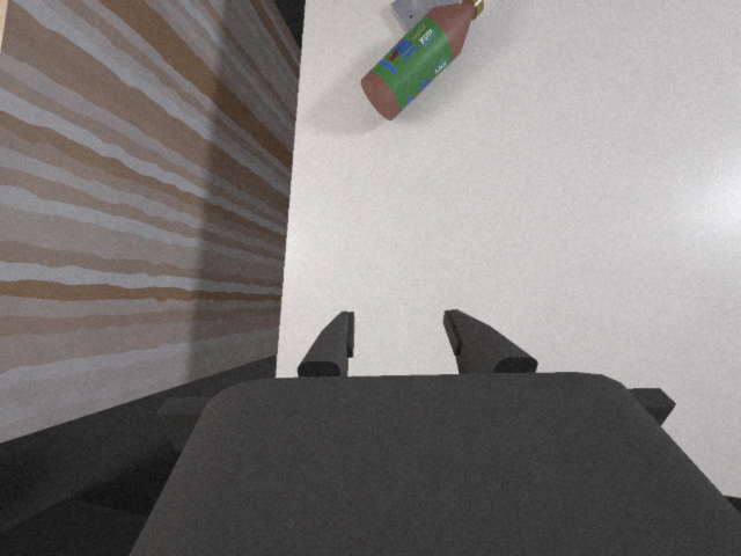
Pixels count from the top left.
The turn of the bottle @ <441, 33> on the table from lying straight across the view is 42 deg.
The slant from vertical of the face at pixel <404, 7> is 90 deg.
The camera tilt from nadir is 13 deg.
